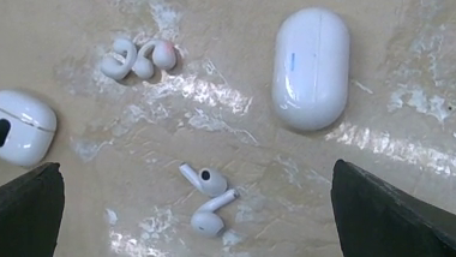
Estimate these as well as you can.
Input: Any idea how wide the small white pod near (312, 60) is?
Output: The estimated width of the small white pod near (312, 60) is 3.9 centimetres.
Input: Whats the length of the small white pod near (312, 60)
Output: The estimated length of the small white pod near (312, 60) is 6.5 centimetres.
